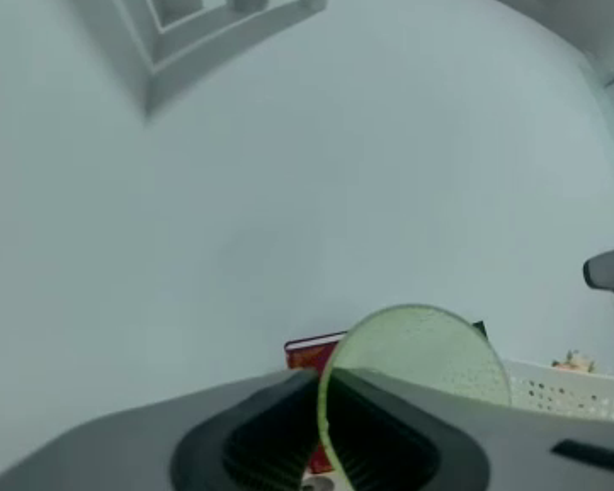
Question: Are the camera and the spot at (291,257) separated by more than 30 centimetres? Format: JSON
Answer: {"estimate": true}

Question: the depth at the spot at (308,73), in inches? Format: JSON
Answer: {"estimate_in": 23.5}

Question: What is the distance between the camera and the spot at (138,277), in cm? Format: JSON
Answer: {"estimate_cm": 45.1}

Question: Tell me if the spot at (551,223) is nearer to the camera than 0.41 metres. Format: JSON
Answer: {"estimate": false}

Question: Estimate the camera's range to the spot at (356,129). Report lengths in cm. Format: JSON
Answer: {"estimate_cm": 59.4}

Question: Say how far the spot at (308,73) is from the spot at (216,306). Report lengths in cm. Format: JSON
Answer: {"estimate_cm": 60.8}

